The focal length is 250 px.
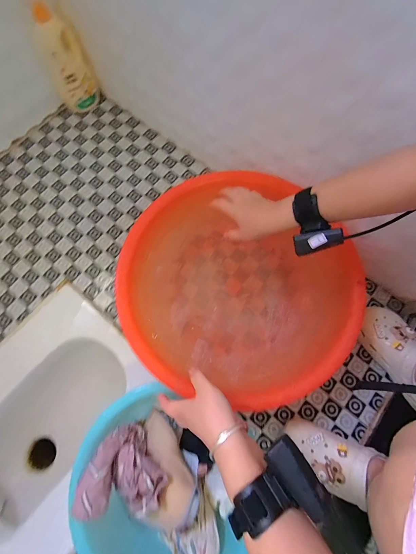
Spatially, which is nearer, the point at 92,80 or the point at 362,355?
the point at 362,355

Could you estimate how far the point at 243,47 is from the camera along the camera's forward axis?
1.245ft

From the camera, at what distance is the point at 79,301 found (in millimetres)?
583

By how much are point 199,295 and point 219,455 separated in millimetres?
321

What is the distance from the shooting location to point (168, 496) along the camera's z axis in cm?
38.1

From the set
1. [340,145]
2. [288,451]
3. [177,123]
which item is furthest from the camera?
[177,123]

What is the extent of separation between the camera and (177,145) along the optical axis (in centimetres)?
67.9

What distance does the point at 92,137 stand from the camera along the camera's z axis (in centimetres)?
69.9

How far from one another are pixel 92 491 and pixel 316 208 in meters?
0.529

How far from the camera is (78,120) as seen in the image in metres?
0.711

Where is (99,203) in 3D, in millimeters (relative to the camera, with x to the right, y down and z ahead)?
(-288, -195, 656)

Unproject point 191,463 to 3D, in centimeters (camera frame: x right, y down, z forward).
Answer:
(-2.9, 32.8, 43.4)

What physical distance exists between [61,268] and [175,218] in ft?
1.009

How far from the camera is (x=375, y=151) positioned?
38.3cm

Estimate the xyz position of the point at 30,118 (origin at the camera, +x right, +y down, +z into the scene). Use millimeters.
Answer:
(-467, -416, 648)

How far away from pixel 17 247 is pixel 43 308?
0.584 ft

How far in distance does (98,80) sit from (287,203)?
2.200 feet

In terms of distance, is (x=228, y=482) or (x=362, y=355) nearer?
(x=228, y=482)

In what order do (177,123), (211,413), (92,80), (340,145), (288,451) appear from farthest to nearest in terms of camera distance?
1. (92,80)
2. (177,123)
3. (340,145)
4. (211,413)
5. (288,451)

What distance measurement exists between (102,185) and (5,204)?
255mm

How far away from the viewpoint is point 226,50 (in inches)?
15.66

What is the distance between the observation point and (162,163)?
689mm

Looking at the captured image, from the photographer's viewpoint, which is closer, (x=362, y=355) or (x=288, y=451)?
(x=288, y=451)
